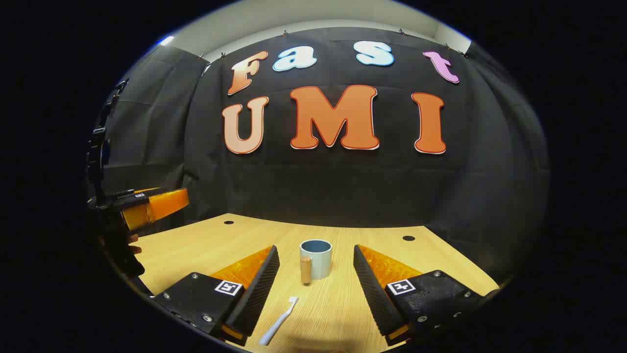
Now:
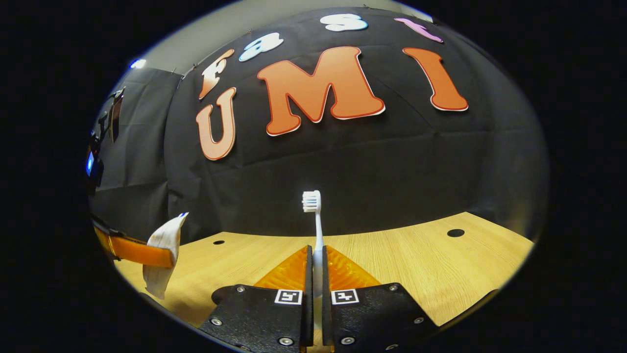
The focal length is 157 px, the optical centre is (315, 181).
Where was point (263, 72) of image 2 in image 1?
[295, 92]
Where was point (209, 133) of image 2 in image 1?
[235, 129]
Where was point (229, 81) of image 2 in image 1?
[261, 88]
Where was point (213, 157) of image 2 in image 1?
[236, 151]
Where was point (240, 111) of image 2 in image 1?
[270, 120]
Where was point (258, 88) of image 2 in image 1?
[289, 104]
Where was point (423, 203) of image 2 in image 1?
[389, 213]
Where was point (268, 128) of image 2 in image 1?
[292, 141]
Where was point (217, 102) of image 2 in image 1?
[248, 104]
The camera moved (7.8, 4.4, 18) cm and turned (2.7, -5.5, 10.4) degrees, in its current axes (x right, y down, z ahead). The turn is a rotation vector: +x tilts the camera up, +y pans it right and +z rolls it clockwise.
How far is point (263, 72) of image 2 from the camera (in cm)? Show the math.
Same point in image 1: (295, 92)
Lens distortion: too large to triangulate
Estimated depth ≈ 38.6 cm
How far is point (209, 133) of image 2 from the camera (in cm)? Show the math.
Same point in image 1: (235, 129)
Lens distortion: too large to triangulate
Estimated depth ≈ 51.3 cm
